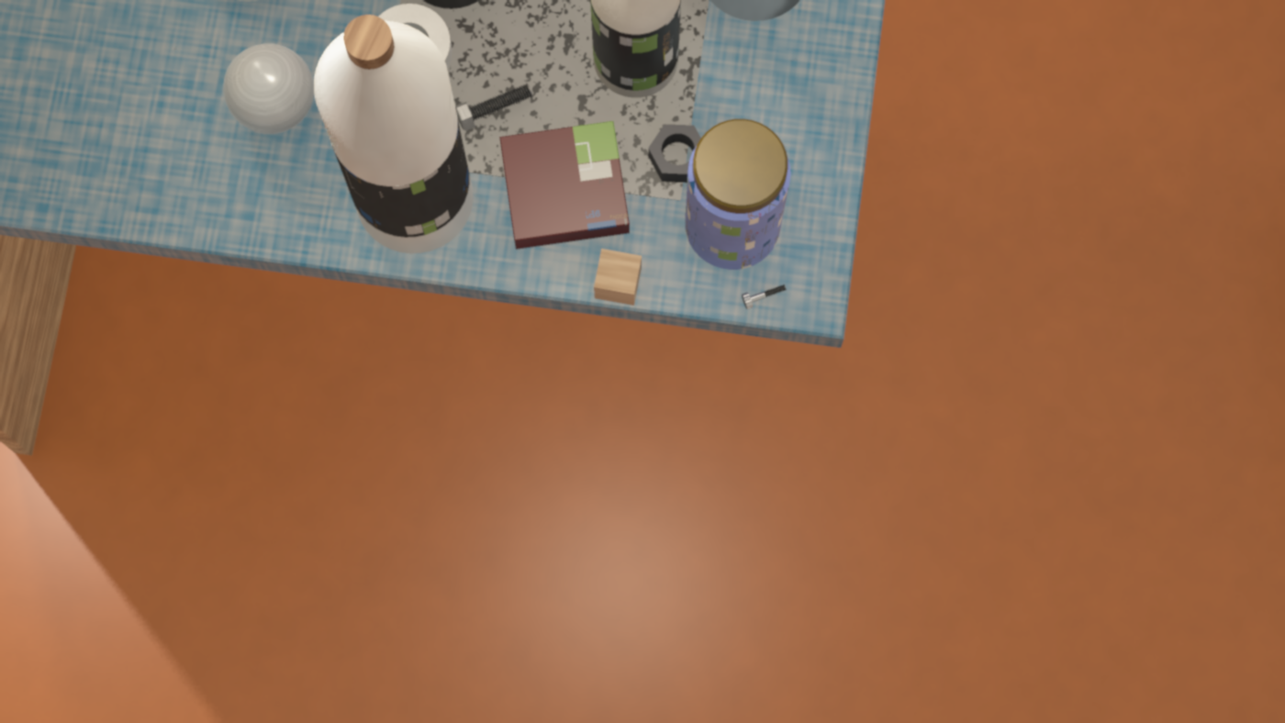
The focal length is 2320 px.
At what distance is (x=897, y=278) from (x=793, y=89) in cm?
92.9

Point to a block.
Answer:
(618,277)

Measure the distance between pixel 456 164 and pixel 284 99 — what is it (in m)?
0.164

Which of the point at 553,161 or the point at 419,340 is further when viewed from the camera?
the point at 419,340

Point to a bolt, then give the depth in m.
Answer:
(490,105), 1.738 m

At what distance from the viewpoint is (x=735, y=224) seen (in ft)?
5.284

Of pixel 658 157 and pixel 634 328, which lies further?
pixel 634 328

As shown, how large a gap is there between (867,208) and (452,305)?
491mm

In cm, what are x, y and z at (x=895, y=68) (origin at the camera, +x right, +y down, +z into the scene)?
(29.7, -34.5, 272.8)

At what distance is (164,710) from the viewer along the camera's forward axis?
2539 millimetres

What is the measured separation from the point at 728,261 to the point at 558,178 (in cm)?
14.1

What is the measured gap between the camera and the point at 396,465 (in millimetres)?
2608

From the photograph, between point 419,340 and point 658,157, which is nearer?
point 658,157

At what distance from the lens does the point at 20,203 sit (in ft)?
5.691

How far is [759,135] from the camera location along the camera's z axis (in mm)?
1597

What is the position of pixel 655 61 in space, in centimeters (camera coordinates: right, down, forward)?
(1.0, -21.9, 169.4)

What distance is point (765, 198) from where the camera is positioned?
1.586m

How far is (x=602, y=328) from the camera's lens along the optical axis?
2648mm

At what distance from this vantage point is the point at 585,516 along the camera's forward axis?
8.509 ft
